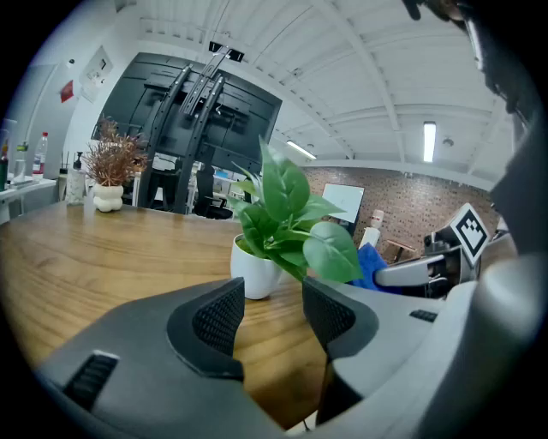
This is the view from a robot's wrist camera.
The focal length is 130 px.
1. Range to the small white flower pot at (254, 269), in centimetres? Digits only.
16.2
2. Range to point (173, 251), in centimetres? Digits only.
22.9
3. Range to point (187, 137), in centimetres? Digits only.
56.3
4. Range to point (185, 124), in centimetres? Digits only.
53.5
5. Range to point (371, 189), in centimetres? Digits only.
315.4
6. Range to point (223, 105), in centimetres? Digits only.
56.3
